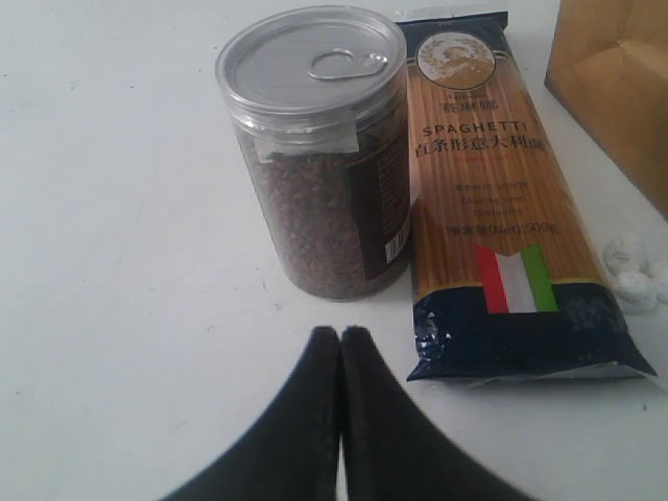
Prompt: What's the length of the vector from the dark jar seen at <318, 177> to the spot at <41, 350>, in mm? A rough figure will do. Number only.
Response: 179

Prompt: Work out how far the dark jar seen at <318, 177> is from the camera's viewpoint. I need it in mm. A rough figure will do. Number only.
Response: 199

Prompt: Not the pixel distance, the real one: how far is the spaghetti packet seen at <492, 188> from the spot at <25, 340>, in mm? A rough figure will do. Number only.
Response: 255

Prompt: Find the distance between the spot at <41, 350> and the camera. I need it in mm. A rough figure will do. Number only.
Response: 267

